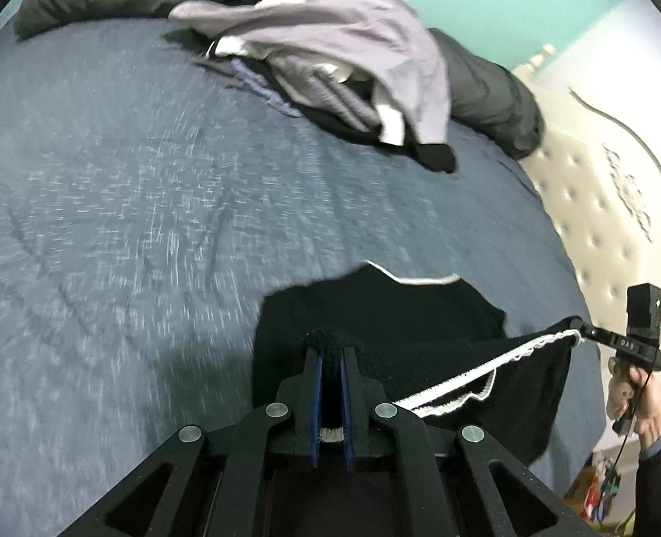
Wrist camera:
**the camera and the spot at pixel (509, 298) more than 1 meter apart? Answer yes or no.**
no

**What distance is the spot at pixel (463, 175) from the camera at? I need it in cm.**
62.7 centimeters

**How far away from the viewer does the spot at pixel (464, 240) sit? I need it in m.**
0.475 meters

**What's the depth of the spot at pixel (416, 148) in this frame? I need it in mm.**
493 millimeters

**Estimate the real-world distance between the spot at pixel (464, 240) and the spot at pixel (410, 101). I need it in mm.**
272 millimeters

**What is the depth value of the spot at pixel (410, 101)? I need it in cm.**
42.4 centimeters

